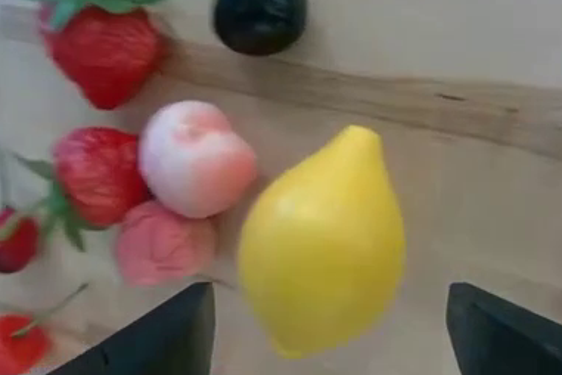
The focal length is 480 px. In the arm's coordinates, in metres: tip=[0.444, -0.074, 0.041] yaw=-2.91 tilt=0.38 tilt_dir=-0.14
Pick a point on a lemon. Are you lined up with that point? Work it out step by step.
Lemon: pixel (319, 242)
Spot straight below the gripper: (352, 296)
Gap right in the image: about -0.007 m
Gap up in the image: about 0.013 m
Image right, in the arm's axes = (cos(yaw), sin(yaw)) = (cos(-2.91), sin(-2.91)) = (-0.973, -0.230)
Image up, in the arm's axes = (-sin(yaw), cos(yaw)) = (0.230, -0.973)
Move = gap right * image right + gap up * image up = -0.007 * (-0.973, -0.230) + 0.013 * (0.230, -0.973) = (0.010, -0.011) m
Target = tip + move = (0.444, -0.074) + (0.010, -0.011) = (0.454, -0.085) m
Distance to move = sqrt(0.010^2 + (-0.011)^2) = 0.015 m
Lined up (within 0.02 m)? 0.015 < 0.02, so yes
